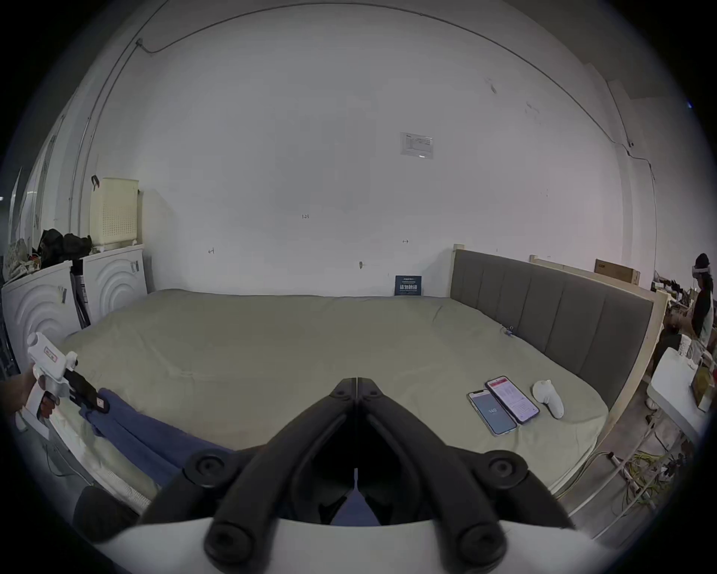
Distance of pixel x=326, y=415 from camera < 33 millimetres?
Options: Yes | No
No
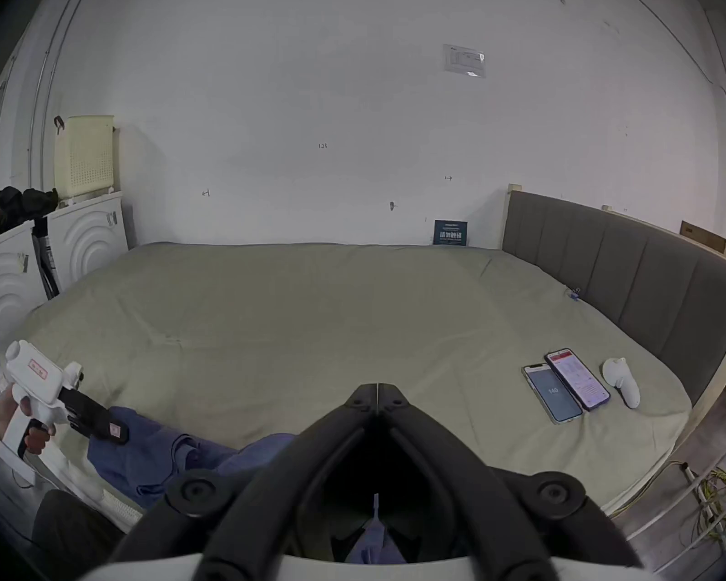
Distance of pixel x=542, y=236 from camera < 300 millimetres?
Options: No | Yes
No
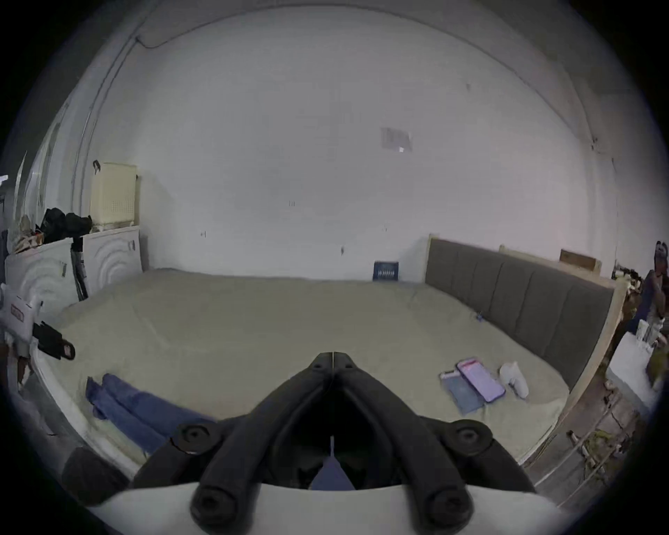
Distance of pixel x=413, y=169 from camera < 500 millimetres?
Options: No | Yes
No
